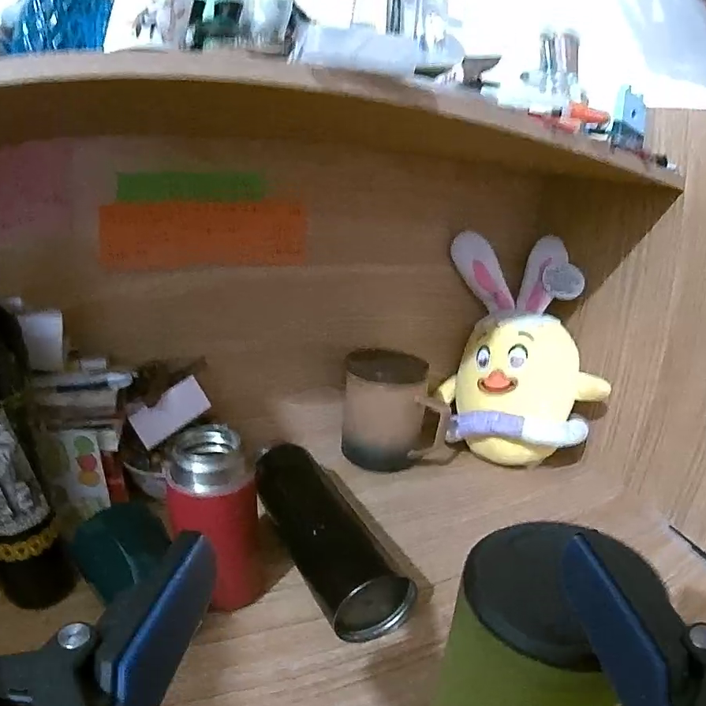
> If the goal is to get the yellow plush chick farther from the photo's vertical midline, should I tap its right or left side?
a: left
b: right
a: left
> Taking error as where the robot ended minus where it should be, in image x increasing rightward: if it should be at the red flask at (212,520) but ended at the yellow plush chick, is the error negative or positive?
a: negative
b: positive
b: positive
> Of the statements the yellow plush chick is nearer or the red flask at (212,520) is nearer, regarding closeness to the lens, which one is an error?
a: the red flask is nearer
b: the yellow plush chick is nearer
b: the yellow plush chick is nearer
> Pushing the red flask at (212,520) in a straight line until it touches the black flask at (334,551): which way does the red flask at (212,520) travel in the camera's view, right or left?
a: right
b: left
a: right
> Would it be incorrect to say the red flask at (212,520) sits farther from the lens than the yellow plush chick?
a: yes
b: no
a: yes
